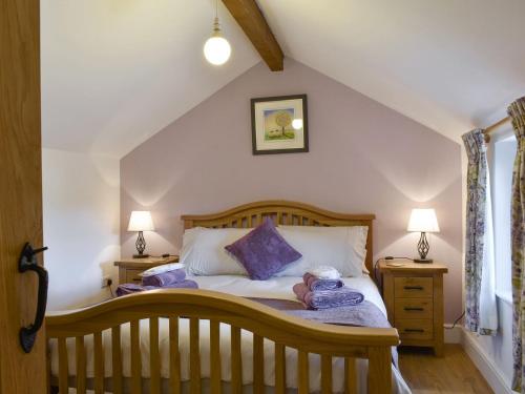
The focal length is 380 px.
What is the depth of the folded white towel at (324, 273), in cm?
253.9
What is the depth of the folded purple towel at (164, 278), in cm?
255.9
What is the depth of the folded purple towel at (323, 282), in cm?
235.9
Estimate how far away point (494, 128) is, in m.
2.541
